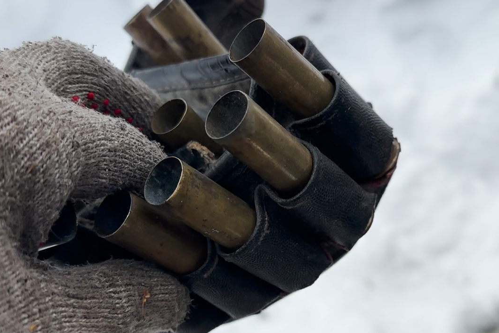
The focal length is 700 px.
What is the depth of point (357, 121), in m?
0.31
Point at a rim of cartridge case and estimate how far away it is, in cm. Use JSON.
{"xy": [227, 114], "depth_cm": 28.2}
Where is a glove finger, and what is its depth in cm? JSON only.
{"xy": [85, 79], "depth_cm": 30.7}
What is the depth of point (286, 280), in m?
0.32
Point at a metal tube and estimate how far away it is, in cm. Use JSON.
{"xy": [149, 233], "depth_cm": 28.8}
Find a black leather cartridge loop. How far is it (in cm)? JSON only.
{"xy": [304, 227], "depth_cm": 31.2}
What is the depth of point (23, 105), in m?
0.25
